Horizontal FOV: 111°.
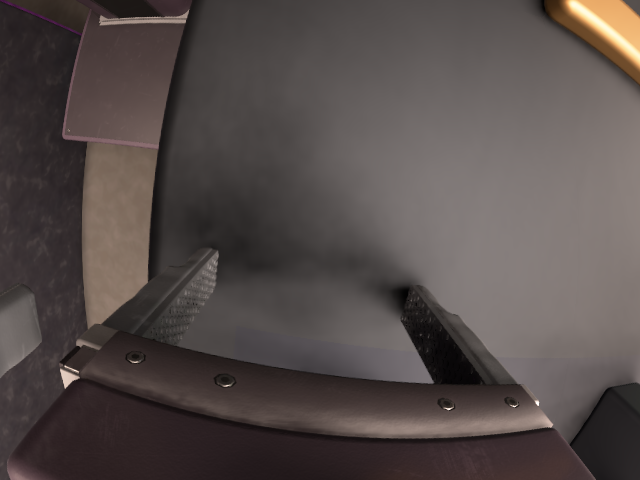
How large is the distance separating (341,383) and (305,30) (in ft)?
0.54

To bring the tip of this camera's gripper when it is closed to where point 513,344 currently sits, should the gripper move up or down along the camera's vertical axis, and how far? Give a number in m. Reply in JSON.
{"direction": "down", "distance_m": 0.049}

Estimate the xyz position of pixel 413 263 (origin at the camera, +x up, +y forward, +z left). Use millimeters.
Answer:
(-14, 184, -54)

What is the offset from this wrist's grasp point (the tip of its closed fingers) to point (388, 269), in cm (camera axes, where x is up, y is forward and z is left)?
(1.0, 0.1, -4.3)

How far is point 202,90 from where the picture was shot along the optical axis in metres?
0.16

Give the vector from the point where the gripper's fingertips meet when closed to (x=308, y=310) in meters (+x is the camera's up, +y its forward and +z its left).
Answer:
(-0.014, 0.005, 0.003)

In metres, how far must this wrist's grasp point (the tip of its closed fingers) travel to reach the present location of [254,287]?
0.03

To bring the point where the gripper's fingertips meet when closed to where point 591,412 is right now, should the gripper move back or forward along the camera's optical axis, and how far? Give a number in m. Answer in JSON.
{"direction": "forward", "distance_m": 0.053}

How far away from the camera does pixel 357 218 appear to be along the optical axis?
176 mm

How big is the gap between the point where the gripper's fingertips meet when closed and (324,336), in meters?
0.03

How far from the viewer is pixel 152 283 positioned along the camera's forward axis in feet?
0.39

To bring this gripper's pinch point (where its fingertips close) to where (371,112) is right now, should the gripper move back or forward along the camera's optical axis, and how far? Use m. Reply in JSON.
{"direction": "back", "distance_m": 0.021}

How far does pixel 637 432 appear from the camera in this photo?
0.545 ft

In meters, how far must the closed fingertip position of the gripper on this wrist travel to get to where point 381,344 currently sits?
0.06

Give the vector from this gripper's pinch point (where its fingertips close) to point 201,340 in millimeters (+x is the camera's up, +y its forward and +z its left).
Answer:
(-37, 8, 71)

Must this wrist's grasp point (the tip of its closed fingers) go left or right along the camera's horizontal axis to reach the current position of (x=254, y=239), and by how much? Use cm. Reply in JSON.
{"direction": "left", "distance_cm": 3.2}

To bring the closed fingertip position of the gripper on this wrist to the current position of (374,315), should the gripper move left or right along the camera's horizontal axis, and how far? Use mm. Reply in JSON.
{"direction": "right", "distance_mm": 36}

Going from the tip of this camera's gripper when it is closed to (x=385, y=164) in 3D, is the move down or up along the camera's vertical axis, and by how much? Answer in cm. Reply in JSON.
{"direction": "up", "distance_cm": 6.7}

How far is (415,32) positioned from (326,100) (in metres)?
0.07

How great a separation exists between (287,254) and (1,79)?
2.749 feet
